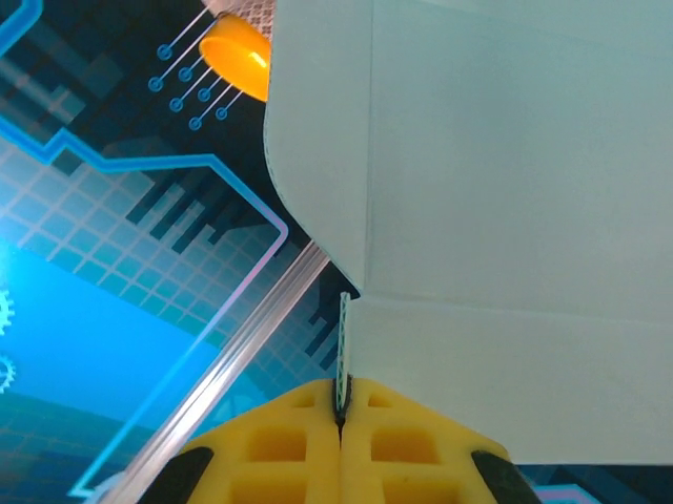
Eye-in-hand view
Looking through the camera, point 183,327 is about 72.6 cm away.
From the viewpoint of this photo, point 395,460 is 7.0 cm away.
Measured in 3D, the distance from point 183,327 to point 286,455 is 71.4 cm.
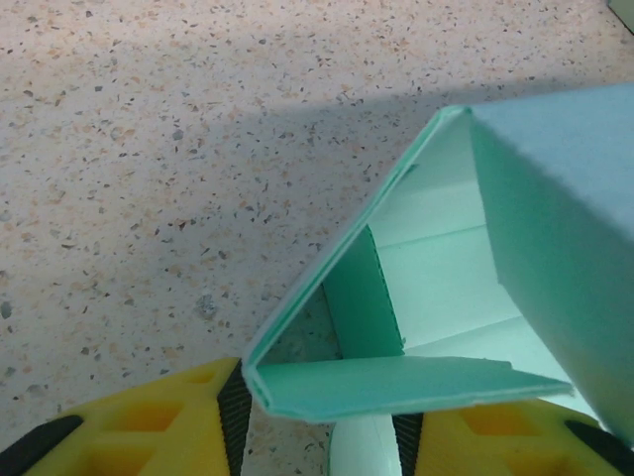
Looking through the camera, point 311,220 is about 15.3 cm away.
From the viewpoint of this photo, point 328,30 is 18.7 cm away.
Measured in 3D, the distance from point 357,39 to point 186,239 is 12.8 cm.
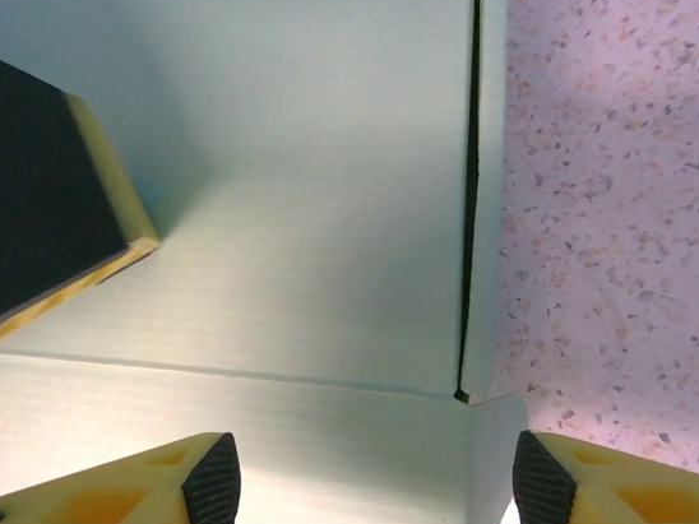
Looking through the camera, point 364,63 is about 12.1 cm away.
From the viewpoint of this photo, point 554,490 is 7.3 cm away.
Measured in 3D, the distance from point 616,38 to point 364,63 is 7.8 cm.
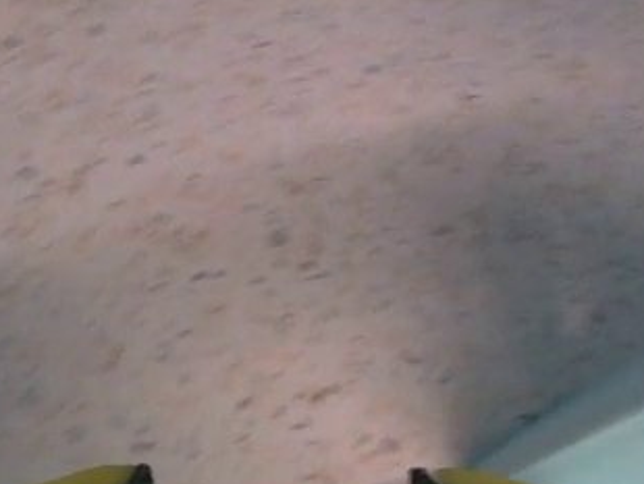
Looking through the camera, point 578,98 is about 24.7 cm away.
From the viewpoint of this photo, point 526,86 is 24.3 cm away.
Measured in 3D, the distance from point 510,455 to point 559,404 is 2.8 cm.
